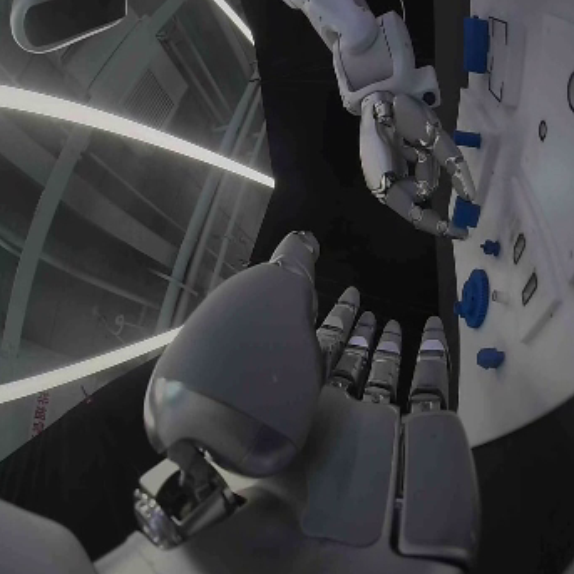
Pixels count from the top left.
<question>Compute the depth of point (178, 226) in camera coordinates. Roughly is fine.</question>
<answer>roughly 2.45 metres</answer>
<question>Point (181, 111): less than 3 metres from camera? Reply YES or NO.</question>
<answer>YES</answer>
